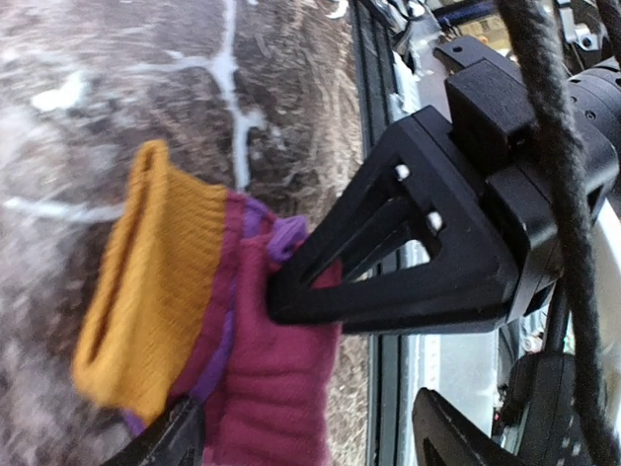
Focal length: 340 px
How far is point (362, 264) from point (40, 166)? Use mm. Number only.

113

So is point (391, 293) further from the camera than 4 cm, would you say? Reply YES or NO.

YES

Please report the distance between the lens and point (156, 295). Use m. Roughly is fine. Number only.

0.09

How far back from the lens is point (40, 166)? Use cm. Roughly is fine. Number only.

7

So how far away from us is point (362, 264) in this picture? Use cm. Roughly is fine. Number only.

13

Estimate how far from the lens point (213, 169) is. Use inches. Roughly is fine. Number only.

5

